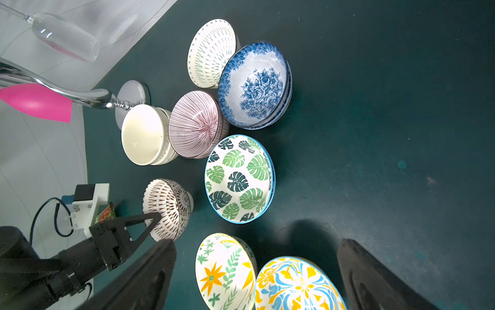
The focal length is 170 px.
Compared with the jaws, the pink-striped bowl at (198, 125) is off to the left.
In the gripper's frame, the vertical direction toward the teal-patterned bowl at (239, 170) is down.
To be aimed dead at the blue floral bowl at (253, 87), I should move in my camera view up.
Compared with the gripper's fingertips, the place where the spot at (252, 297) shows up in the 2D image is lower.
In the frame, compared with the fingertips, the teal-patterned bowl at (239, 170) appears higher.
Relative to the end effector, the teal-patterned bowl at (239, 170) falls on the left.
